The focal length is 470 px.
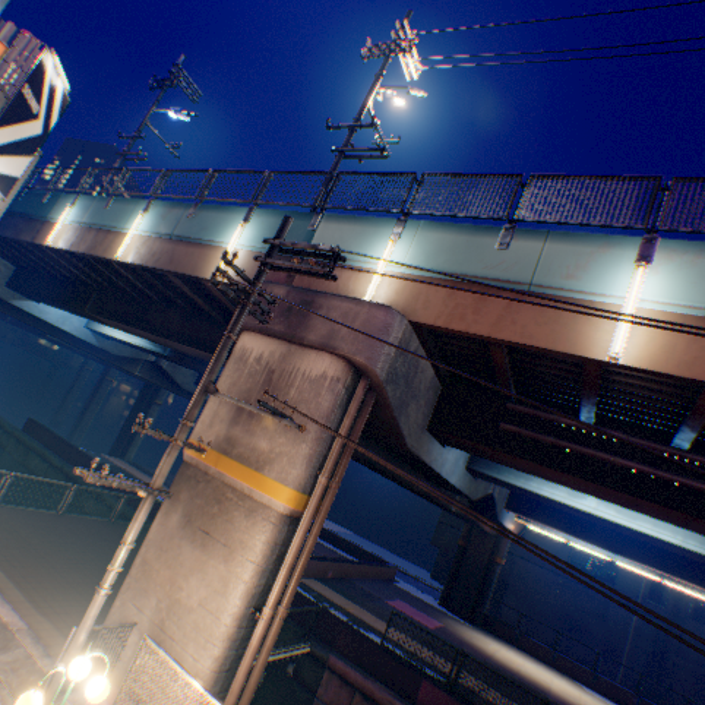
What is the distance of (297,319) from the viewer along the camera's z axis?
10487 millimetres

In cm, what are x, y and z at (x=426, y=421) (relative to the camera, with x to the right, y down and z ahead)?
(192, 185, 1271)

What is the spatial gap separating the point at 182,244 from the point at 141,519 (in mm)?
9479

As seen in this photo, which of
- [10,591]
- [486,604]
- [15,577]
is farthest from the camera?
[486,604]

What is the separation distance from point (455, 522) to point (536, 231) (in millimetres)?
42431

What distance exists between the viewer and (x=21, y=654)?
8.47 meters

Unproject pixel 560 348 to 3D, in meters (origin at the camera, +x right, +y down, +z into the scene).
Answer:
(3.76, -0.07, 8.88)

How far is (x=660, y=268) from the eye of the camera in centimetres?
876

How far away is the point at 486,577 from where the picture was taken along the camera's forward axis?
3473 centimetres

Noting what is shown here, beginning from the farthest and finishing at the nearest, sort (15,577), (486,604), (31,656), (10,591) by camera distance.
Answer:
(486,604)
(15,577)
(10,591)
(31,656)

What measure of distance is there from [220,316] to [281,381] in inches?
317

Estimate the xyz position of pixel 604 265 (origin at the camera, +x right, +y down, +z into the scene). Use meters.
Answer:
(4.67, -1.63, 9.17)

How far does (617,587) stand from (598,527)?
70.0ft

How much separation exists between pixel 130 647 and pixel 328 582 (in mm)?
18445

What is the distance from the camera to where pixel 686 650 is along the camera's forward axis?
128ft

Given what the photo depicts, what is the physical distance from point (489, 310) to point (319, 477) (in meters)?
4.80

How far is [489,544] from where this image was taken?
35.1m

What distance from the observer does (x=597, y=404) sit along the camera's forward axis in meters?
10.8

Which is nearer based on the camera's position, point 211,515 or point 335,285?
point 211,515

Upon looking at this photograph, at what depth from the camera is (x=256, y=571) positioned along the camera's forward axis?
8744mm

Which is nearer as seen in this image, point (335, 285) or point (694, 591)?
point (335, 285)

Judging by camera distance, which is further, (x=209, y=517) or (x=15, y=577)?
(x=15, y=577)

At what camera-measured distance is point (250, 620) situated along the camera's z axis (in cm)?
883
